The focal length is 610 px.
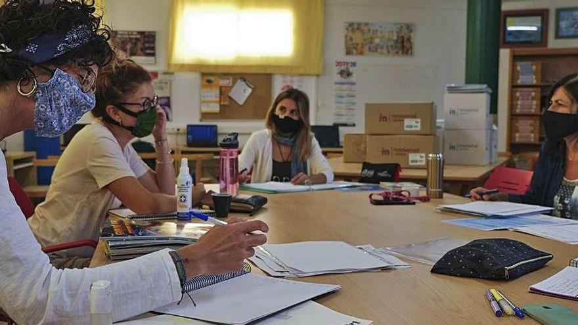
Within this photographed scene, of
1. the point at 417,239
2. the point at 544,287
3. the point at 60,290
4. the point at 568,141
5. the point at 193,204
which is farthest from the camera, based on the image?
the point at 568,141

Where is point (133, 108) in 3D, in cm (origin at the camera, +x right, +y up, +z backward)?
(-60, 21, -233)

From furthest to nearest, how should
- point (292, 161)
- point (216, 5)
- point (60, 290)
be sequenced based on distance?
1. point (216, 5)
2. point (292, 161)
3. point (60, 290)

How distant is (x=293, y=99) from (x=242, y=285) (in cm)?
253

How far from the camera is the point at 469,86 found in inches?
185

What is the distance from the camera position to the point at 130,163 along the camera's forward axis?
2.59 meters

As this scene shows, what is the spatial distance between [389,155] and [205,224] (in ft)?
9.29

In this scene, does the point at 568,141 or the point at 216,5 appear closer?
the point at 568,141

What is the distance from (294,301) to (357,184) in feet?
6.55

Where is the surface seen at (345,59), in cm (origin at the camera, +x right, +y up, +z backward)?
(66, 120, -707)

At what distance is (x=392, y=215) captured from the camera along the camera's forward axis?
2234 millimetres

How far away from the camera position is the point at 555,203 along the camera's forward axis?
2703 millimetres

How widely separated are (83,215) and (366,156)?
2846 millimetres

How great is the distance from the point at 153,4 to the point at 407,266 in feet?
19.5

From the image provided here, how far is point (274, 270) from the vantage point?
139 cm

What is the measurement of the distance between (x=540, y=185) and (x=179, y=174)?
1687mm

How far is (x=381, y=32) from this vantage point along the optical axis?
23.3ft

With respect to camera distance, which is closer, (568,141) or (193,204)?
(193,204)

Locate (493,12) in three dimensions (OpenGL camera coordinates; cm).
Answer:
(196, 144, -584)

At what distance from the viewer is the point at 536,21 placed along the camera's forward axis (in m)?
7.37

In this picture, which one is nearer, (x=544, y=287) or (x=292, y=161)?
(x=544, y=287)

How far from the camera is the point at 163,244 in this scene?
144cm

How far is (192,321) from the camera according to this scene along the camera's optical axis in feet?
3.47
